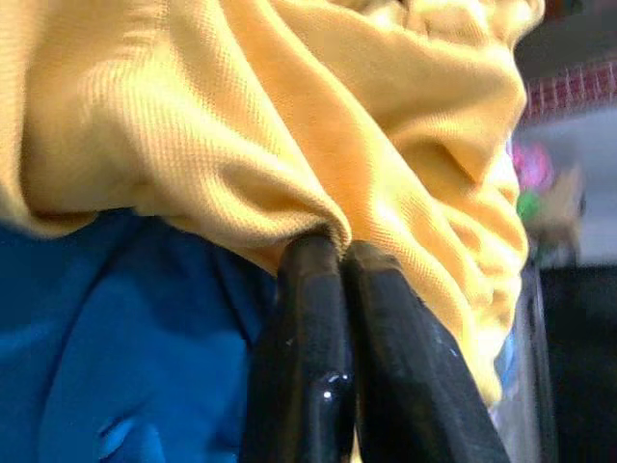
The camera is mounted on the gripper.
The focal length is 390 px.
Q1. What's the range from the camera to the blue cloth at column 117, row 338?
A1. 4.3 inches.

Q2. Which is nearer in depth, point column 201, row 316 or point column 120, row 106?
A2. Point column 120, row 106.

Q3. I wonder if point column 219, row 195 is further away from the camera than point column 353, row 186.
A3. Nope.

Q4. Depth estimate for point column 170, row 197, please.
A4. 3.0 inches.

